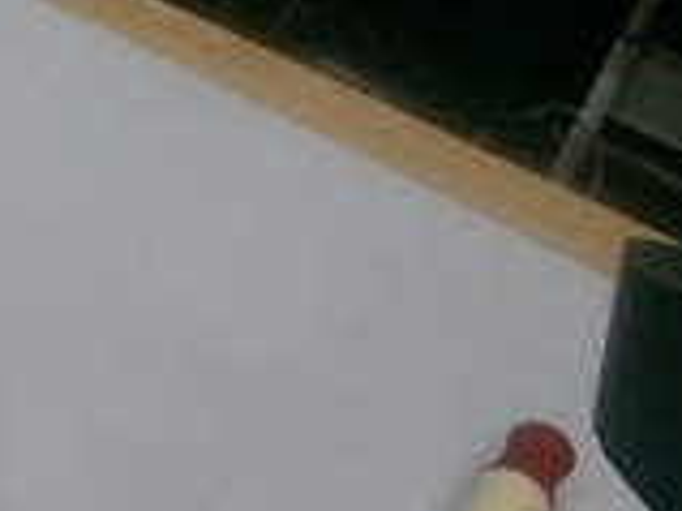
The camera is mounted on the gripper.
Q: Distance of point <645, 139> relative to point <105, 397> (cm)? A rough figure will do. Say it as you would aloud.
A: One hundred fifty-nine centimetres
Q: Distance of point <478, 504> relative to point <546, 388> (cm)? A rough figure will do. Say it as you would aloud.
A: Nine centimetres
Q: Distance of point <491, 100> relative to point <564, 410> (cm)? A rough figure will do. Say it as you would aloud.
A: One hundred fifty-six centimetres
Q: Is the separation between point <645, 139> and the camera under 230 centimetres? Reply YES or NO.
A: YES
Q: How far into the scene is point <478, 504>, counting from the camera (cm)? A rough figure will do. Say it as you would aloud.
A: Twenty-seven centimetres
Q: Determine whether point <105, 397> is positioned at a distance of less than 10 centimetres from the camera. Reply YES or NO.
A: NO
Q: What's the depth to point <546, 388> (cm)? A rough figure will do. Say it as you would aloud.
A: Thirty-five centimetres
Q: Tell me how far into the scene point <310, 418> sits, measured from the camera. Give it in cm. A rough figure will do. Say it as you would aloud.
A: Thirty centimetres
